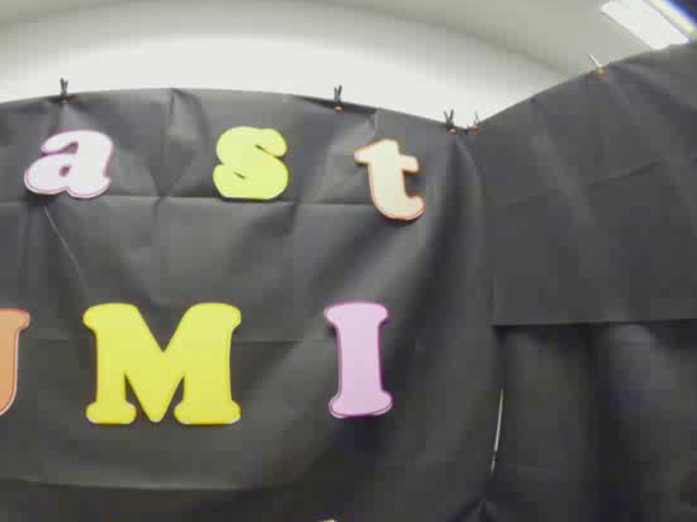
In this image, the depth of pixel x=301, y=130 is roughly 117.4 centimeters.
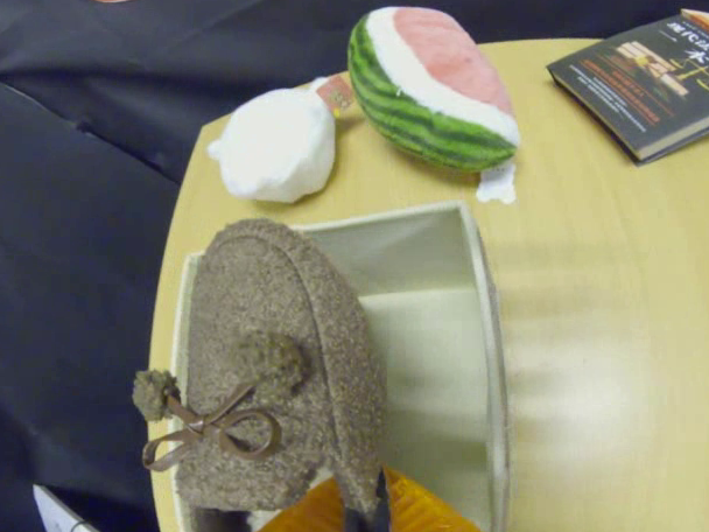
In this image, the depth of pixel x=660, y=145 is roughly 26.6 centimeters.
